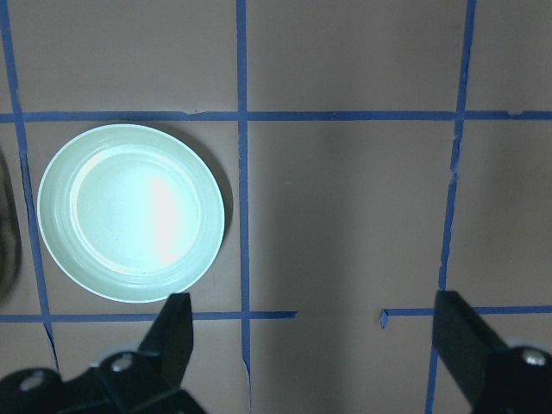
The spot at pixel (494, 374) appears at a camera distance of 10.6 centimetres.
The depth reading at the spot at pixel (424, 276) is 48.6 centimetres.
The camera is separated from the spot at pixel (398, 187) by 45.8 centimetres.
